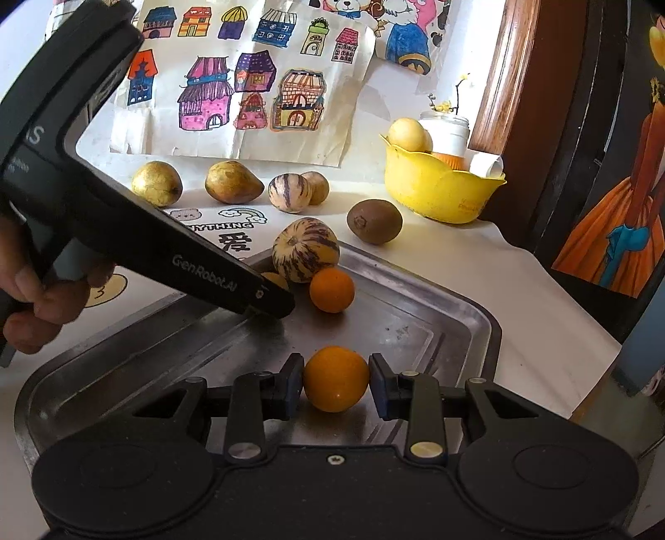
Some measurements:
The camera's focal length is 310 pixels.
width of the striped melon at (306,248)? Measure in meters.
Best guess: 0.052 m.
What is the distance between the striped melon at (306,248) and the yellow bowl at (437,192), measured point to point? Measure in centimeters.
Roughly 25.8 cm in a straight line.
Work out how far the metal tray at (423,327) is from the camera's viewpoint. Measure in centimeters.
Somewhere near 23.3 cm.
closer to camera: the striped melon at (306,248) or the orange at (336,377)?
Pretty sure it's the orange.
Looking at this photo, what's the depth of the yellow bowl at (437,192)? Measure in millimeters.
Maybe 398 mm.
